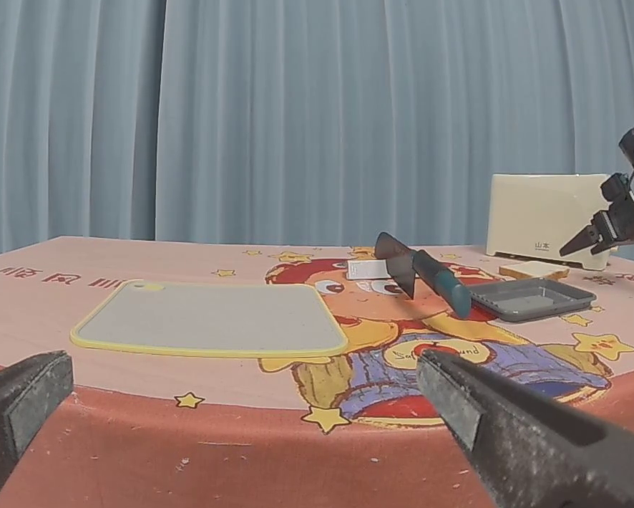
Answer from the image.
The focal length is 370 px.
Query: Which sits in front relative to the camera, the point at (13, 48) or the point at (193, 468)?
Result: The point at (193, 468)
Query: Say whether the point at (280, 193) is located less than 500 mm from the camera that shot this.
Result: No
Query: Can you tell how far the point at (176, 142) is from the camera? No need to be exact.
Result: 1163 mm
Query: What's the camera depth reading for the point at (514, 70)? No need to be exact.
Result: 1283 mm
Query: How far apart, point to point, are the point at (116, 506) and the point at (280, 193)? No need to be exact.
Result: 1096 mm
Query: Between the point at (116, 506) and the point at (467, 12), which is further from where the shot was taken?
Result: The point at (467, 12)
